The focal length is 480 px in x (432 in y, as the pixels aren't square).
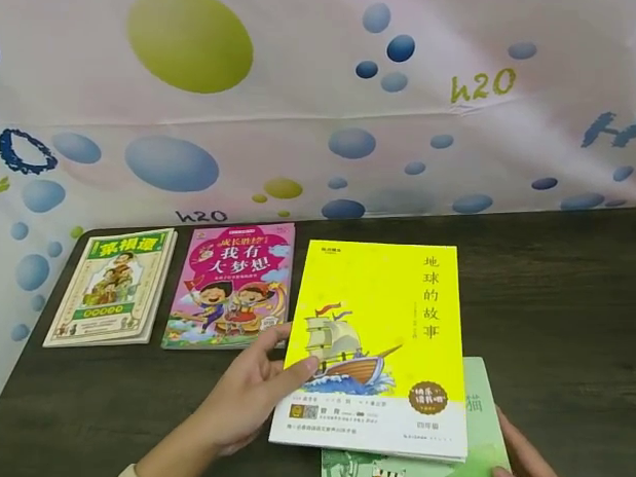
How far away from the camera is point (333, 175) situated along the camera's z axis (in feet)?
2.180

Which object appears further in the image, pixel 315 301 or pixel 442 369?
pixel 315 301

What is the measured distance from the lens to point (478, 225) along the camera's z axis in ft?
2.465

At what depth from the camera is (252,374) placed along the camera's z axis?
0.451 m

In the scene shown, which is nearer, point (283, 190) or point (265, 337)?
point (265, 337)

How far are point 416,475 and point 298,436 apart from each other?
4.37 inches

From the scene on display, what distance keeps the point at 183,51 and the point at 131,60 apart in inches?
2.48

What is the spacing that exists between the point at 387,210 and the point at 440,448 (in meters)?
0.427

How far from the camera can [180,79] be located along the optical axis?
514 millimetres

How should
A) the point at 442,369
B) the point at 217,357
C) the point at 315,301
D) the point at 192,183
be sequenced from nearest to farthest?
the point at 442,369
the point at 315,301
the point at 217,357
the point at 192,183

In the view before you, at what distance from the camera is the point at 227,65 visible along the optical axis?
1.613 ft

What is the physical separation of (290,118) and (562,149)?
0.354 metres

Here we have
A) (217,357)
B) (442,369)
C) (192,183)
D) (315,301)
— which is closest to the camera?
(442,369)

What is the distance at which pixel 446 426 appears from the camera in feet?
1.330

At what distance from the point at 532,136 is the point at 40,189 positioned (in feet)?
2.205

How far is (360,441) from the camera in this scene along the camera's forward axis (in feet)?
1.358

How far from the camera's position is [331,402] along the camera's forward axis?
440 millimetres

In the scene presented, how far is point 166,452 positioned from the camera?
400 millimetres

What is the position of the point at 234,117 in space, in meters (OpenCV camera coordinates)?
(-0.097, -0.157, 0.561)

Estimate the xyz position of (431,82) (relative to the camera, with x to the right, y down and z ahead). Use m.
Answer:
(0.121, -0.185, 0.510)

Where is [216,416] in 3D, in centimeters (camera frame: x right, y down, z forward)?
(-8.5, 16.4, 40.9)

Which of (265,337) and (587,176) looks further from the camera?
(587,176)

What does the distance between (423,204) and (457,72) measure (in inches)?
10.59
